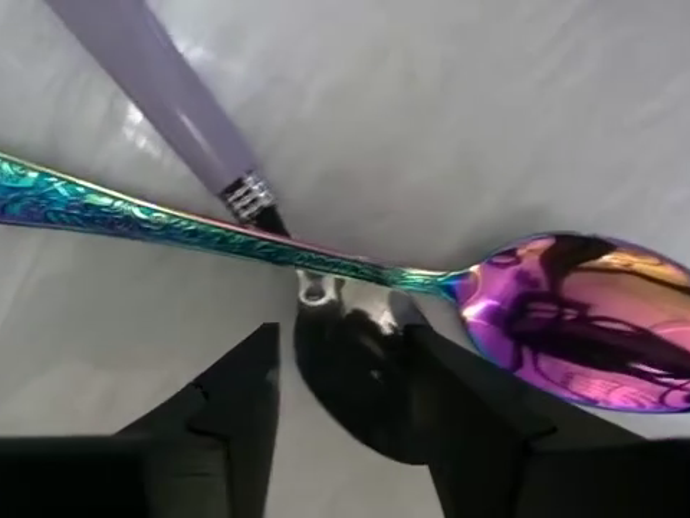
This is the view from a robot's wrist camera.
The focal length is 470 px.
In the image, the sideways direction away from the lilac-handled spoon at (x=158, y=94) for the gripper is right.
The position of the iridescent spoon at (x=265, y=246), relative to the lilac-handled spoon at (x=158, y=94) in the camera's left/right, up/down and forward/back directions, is 23 mm to the right, 33 mm down and 6 mm forward.
